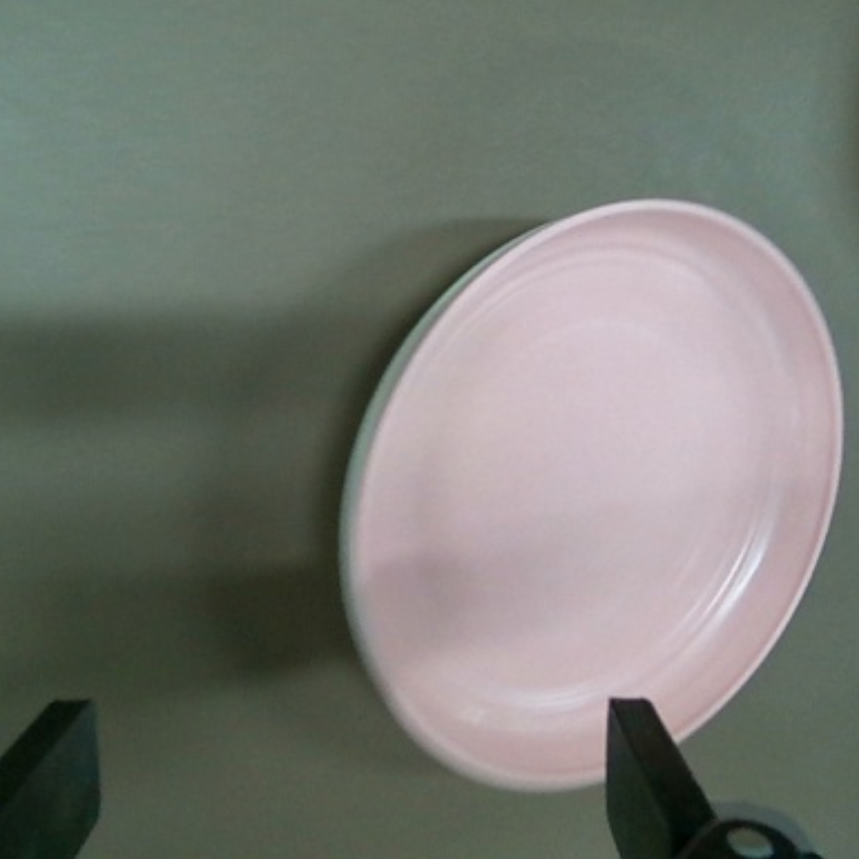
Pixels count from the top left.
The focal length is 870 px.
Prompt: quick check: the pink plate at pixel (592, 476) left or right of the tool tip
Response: right

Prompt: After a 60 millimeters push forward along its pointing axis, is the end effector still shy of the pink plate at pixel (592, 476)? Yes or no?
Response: yes

